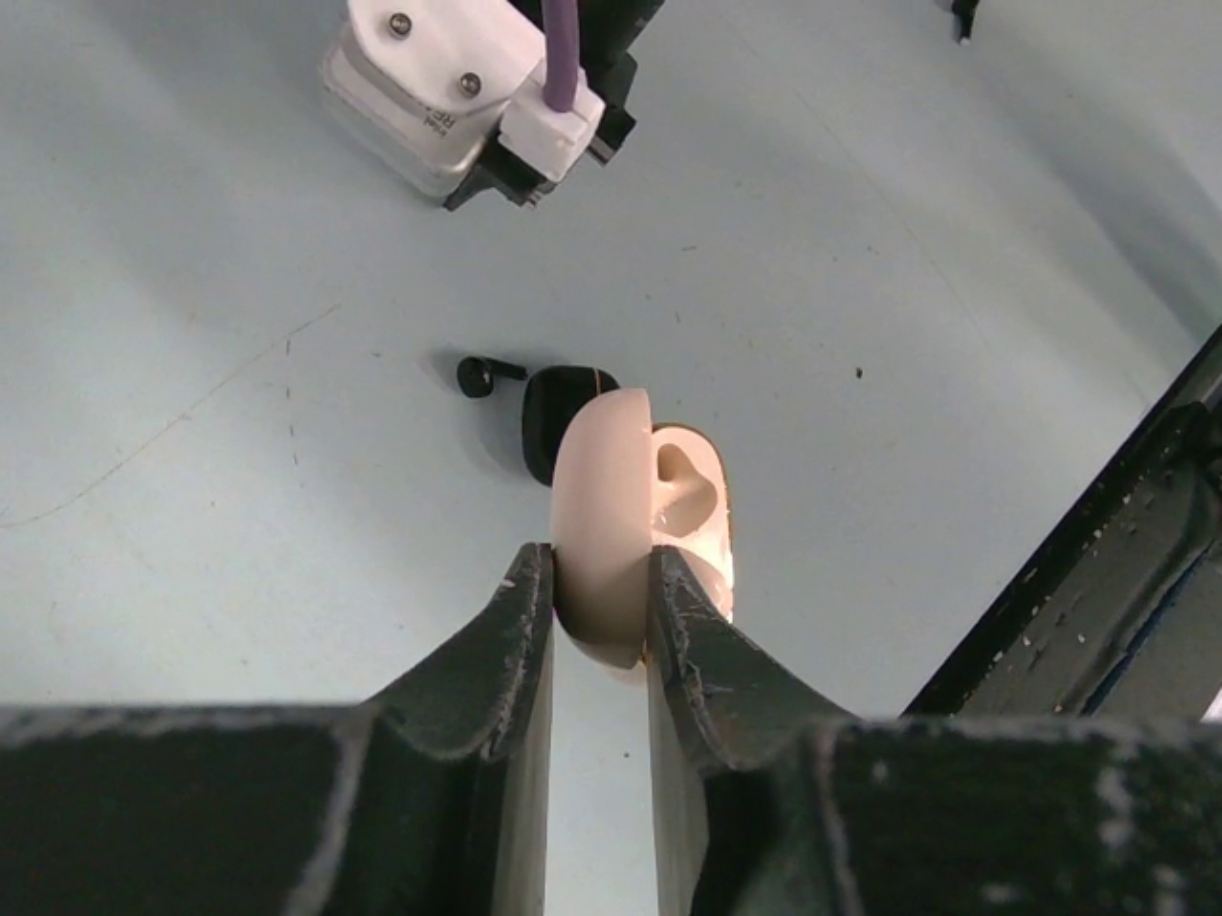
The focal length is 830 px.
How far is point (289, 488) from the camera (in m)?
0.325
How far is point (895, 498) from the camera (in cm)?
42.4
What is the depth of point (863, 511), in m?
0.416
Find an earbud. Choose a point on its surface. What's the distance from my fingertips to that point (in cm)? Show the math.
Where the fingertips would meet: at (609, 565), depth ≈ 14.9 cm
Earbud: at (479, 368), depth ≈ 35.1 cm
Forward = object depth - fingertip depth = 35.1 - 14.9 = 20.2 cm
Right of the fingertips ≈ -5.8 cm
Down from the fingertips ≈ -5.8 cm
Distance = sqrt(forward^2 + right^2 + down^2) = sqrt(20.2^2 + (-5.8)^2 + (-5.8)^2) = 21.8 cm
